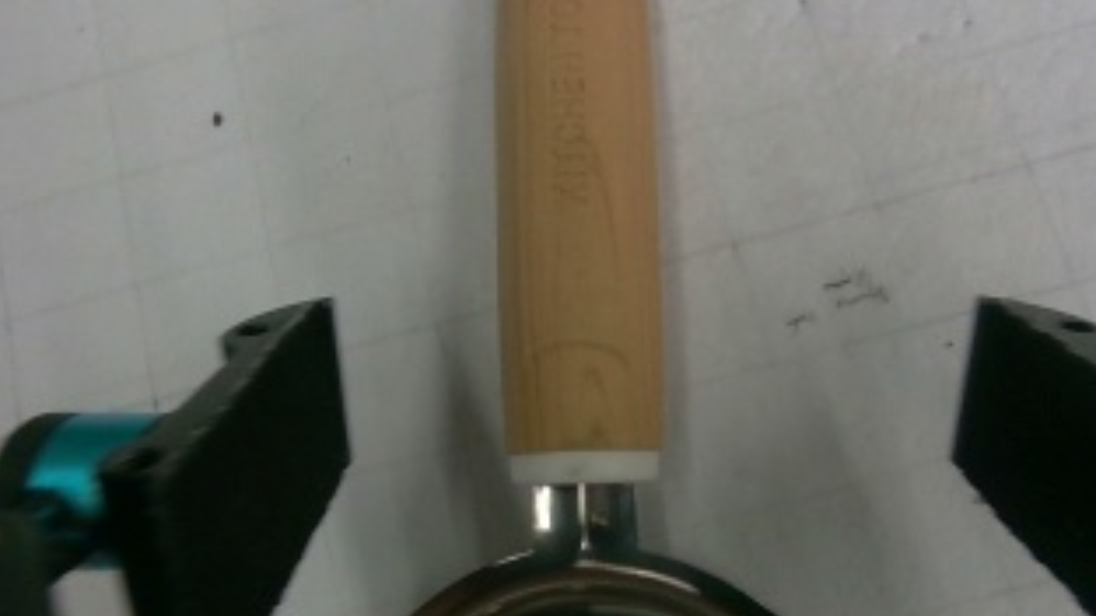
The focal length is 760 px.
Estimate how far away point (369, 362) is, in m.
0.12
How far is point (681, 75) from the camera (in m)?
0.12
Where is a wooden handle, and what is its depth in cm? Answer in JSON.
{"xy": [579, 176], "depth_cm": 10.1}
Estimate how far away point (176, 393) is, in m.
0.12
